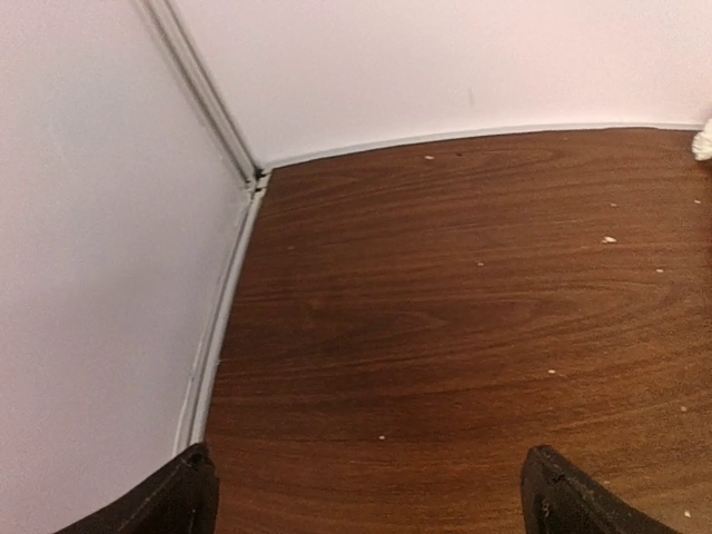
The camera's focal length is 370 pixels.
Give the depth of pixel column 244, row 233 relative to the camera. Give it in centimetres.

40.6 cm

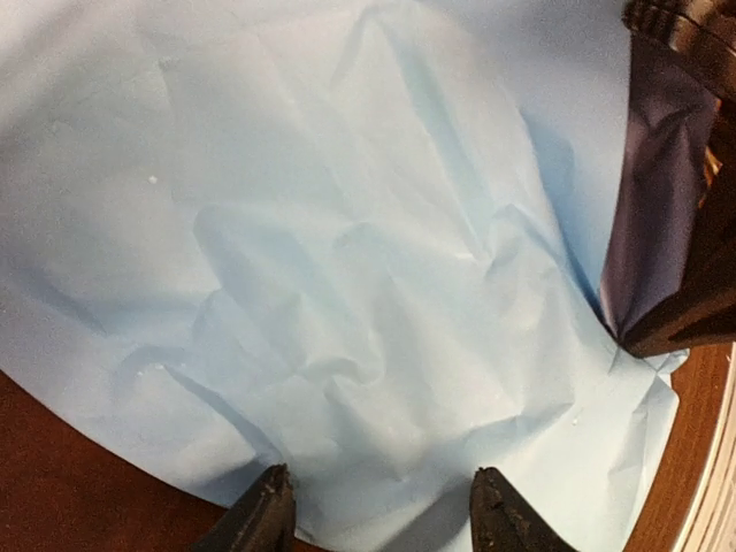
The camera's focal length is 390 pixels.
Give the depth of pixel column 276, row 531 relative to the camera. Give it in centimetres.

7.9 cm

